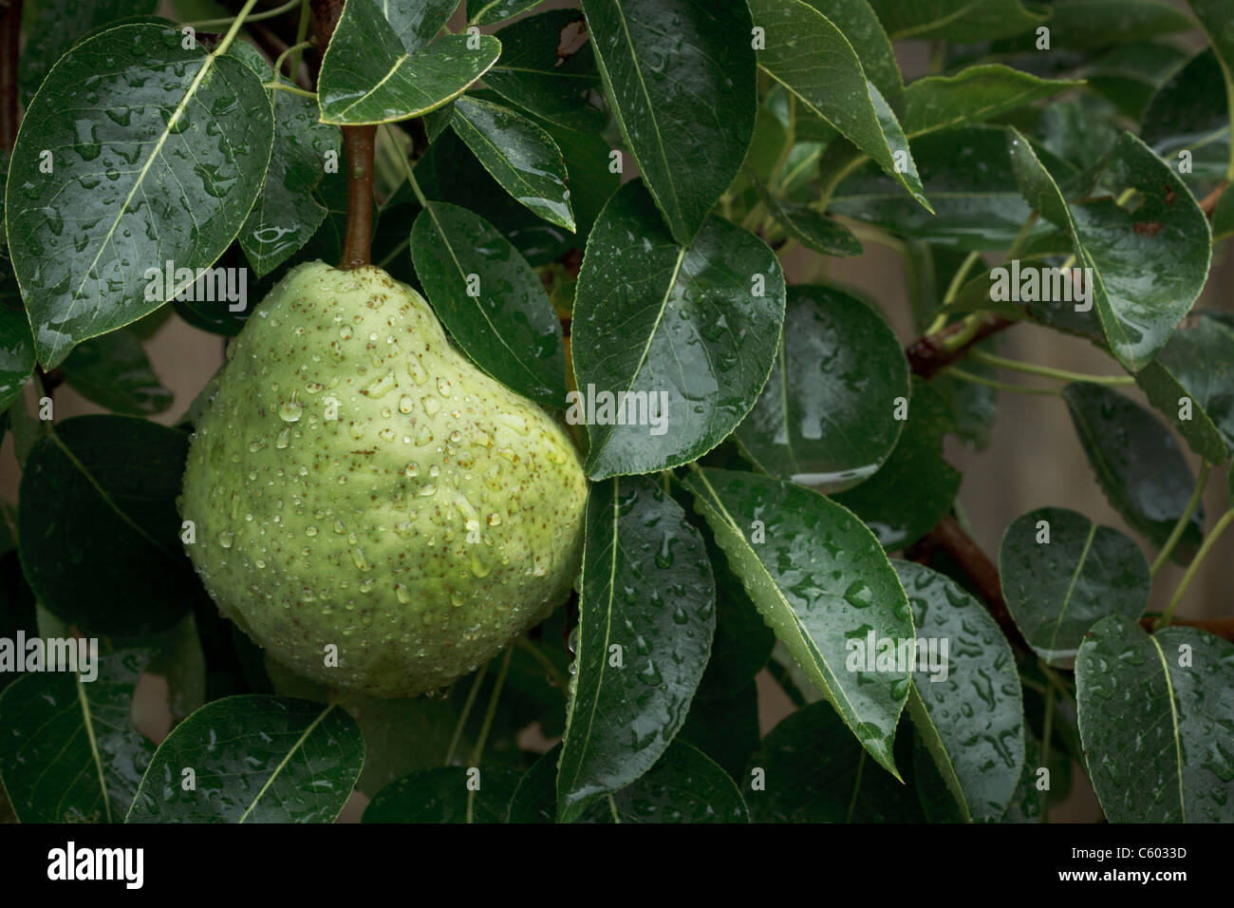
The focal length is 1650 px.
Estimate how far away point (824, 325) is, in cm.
40.5
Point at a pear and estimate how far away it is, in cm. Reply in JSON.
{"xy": [377, 492], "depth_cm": 30.1}
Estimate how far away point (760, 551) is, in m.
0.34
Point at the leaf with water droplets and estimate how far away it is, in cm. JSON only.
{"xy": [634, 637], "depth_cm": 32.6}
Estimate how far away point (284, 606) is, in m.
0.31
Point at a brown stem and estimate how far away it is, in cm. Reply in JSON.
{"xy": [359, 196], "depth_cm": 32.2}
